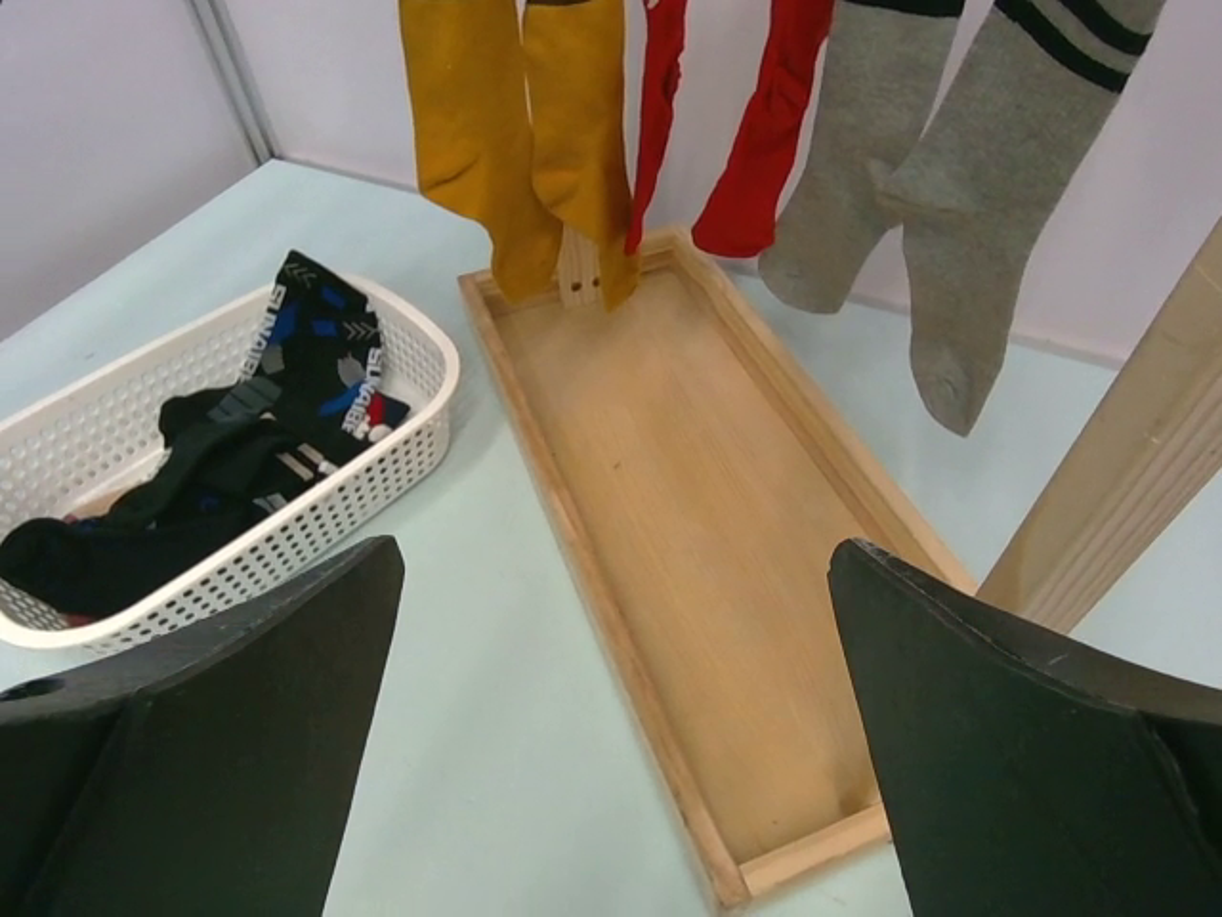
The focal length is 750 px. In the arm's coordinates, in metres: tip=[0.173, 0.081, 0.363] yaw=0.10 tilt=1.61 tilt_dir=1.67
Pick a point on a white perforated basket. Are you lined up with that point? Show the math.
White perforated basket: pixel (306, 535)
Where the gripper would land, going straight down: (640, 911)
Gap right in the picture ≈ -0.232 m
Gap up in the picture ≈ 0.226 m
Picture right, in the arm's axes = (cos(yaw), sin(yaw)) = (cos(0.10), sin(0.10)) = (0.995, 0.100)
Picture up, in the arm's axes = (-sin(yaw), cos(yaw)) = (-0.100, 0.995)
Move = gap right · picture right + gap up · picture up = -0.232 · (0.995, 0.100) + 0.226 · (-0.100, 0.995) = (-0.253, 0.202) m
Goal = tip + move = (0.173, 0.081) + (-0.253, 0.202) = (-0.080, 0.283) m
Distance to move = √((-0.253)² + 0.202²) = 0.324 m
Lined up (within 0.02 m)? 0.324 ≥ 0.02, so no
